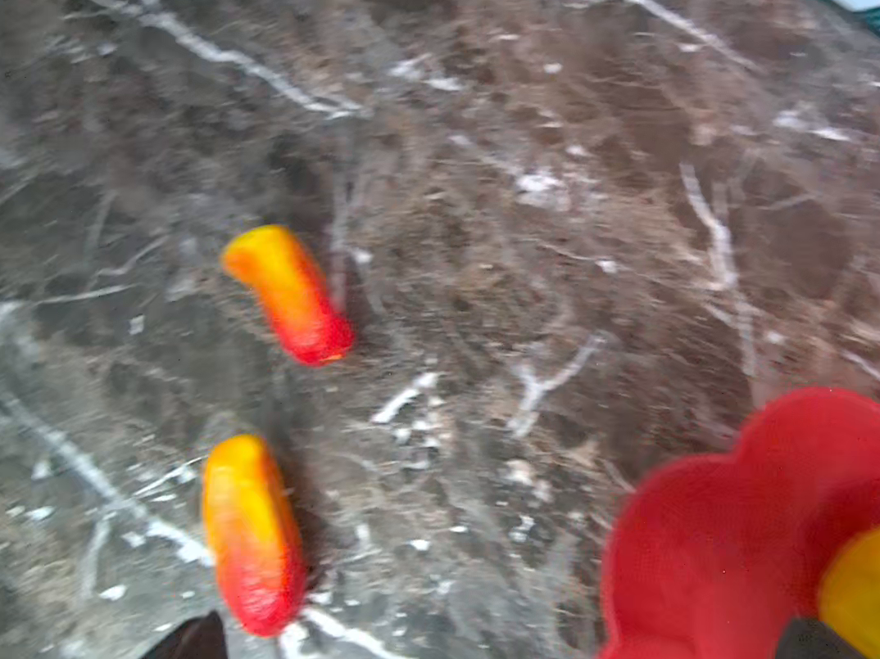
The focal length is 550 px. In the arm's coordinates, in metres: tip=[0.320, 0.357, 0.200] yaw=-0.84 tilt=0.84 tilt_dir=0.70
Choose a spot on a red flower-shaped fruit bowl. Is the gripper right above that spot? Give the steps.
Red flower-shaped fruit bowl: at (729, 533)
Going straight down, the gripper lands at: (480, 585)
Gap right in the picture ≈ 0.119 m
Gap up in the picture ≈ 0.021 m
Picture right, in the arm's axes = (cos(yaw), sin(yaw)) = (cos(-0.84), sin(-0.84)) = (0.667, -0.745)
Picture up, in the arm's axes = (-sin(yaw), cos(yaw)) = (0.745, 0.667)
Move = gap right × picture right + gap up × picture up = 0.119 × (0.667, -0.745) + 0.021 × (0.745, 0.667) = (0.095, -0.075) m
Target = tip + move = (0.320, 0.357) + (0.095, -0.075) = (0.415, 0.282) m
Distance to move = √(0.095² + (-0.075)²) = 0.121 m
Lined up (within 0.02 m)? 0.121 ≥ 0.02, so no
